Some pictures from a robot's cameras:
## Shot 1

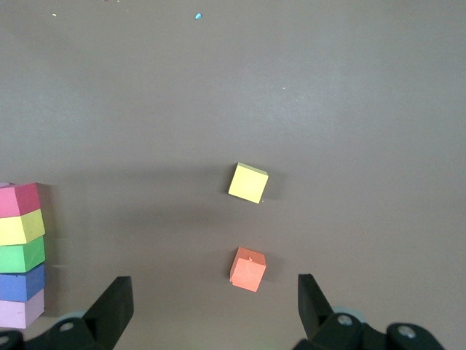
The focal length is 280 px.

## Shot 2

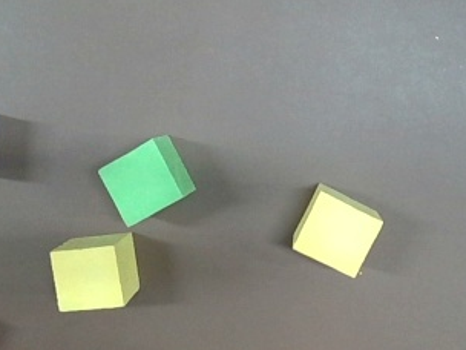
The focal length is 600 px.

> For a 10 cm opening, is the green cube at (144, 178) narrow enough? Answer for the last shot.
yep
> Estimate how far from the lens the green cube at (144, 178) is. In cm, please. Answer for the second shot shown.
52.8 cm
